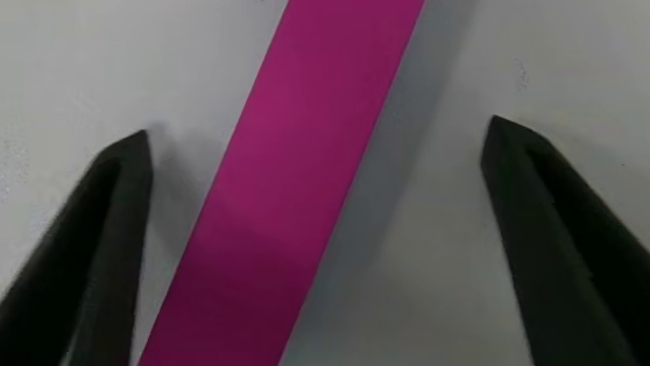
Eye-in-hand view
- How far into the scene is point [143, 42], counting from the camera? Reply in plain English.
- Somewhere near 133 millimeters.
- Along the viewing direction, how far away is the loose pink strip @ [312, 141]? Reply in plain English.
- Roughly 120 millimeters.
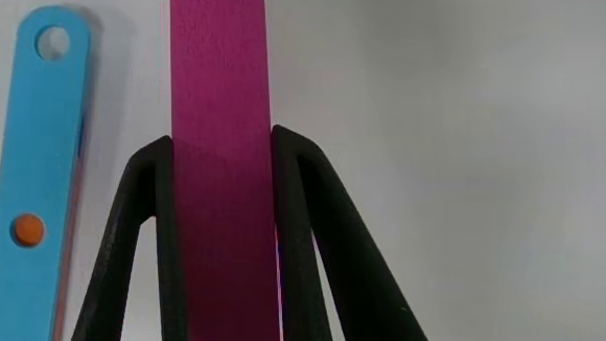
- How far into the scene is the pink strip @ [217, 12], counting from the camera? Reply in plain English.
- Somewhere near 130 millimeters.
- Along the viewing direction, how far away is point [116, 161]? Reply in plain English.
- Roughly 183 millimeters.
